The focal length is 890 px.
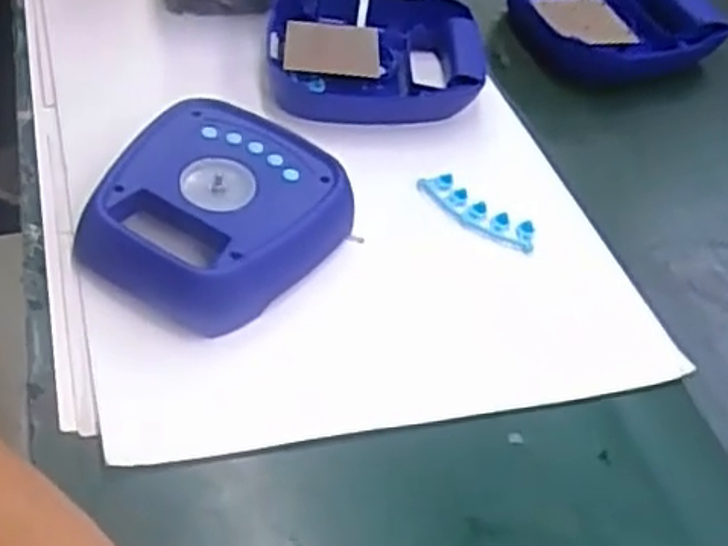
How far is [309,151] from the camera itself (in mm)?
637

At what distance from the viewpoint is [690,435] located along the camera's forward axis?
0.584 m

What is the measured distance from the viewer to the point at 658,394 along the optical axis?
595 mm

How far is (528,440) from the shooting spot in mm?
567

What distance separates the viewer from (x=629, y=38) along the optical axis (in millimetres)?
872

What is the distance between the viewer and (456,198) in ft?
2.252

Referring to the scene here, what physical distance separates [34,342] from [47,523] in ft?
0.633

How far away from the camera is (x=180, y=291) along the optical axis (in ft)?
1.833

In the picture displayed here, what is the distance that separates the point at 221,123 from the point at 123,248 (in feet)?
0.424

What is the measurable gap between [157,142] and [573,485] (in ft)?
1.141

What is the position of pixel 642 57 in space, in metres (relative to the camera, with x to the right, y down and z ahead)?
(0.250, -0.203, 0.872)

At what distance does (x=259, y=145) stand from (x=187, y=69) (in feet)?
0.705

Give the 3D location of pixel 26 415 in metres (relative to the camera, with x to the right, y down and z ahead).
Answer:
(-0.201, 0.085, 0.510)

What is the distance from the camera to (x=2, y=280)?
1.058 meters

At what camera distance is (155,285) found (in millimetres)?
562

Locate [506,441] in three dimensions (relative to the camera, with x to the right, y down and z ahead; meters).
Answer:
(0.080, 0.099, 0.564)

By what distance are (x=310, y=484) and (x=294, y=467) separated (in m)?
0.013

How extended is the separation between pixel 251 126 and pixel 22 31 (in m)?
0.260
